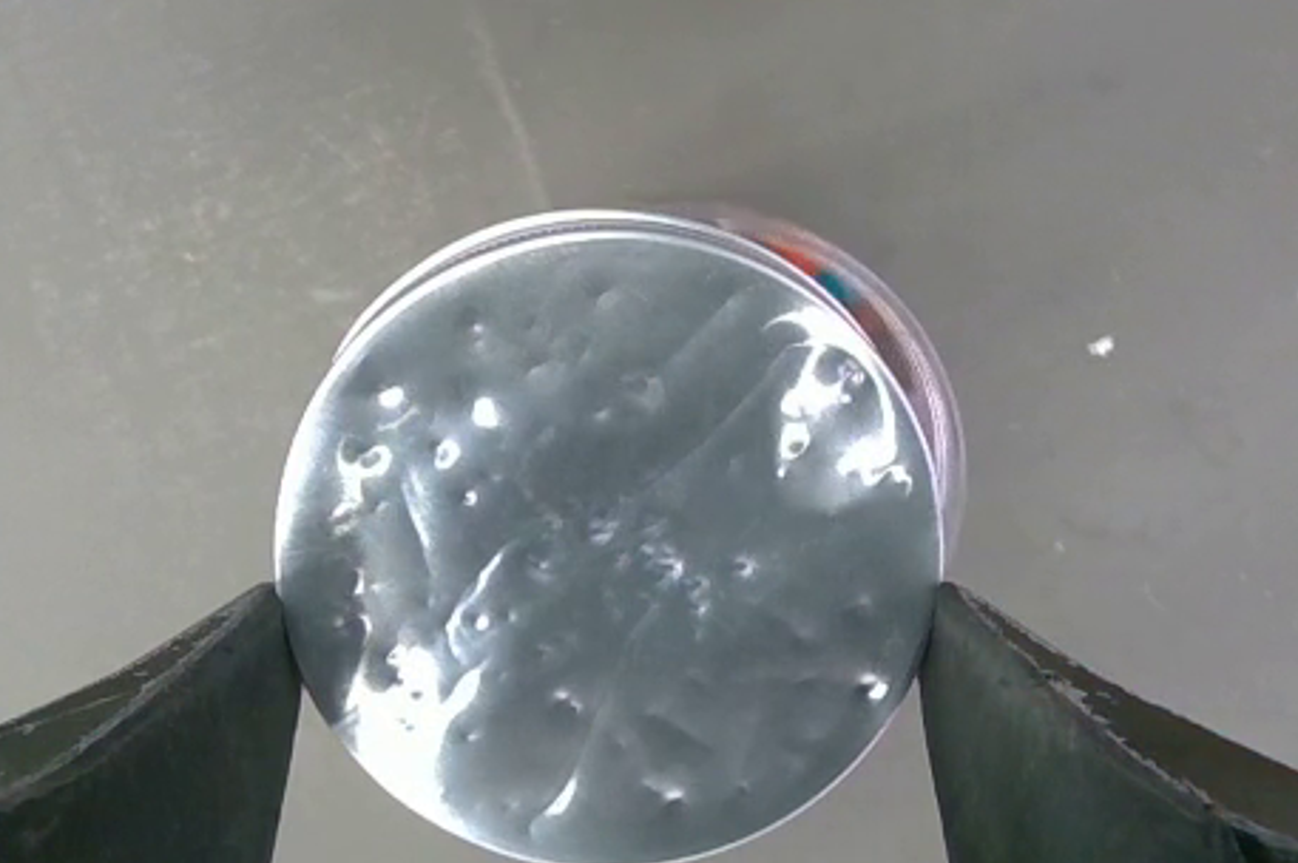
**Question:** How wide must the gripper open to fit around the dimpled round silver metal lid?
**Answer:** Approximately 8.1cm.

**Question:** Find the depth of the dimpled round silver metal lid.
**Answer:** 13.6cm from the camera.

